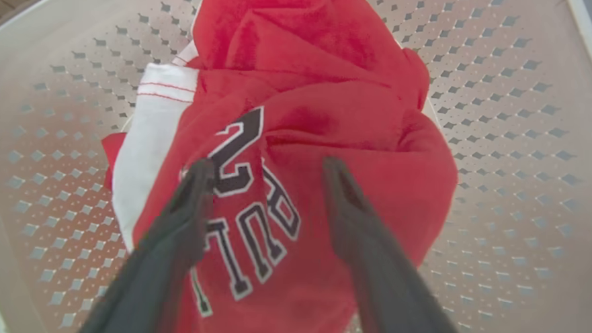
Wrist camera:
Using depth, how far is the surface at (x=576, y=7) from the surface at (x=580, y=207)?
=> It's about 0.108 m.
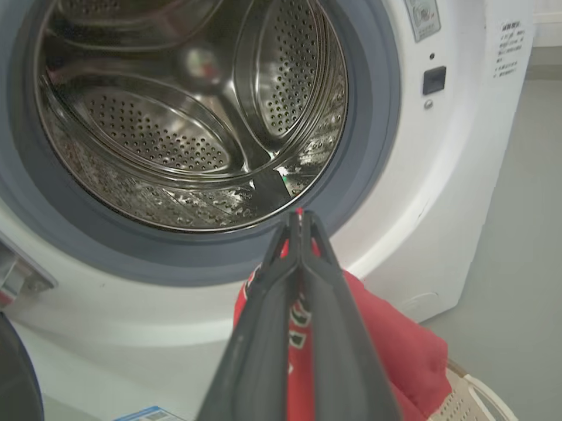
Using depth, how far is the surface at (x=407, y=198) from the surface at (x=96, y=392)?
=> It's about 0.470 m.
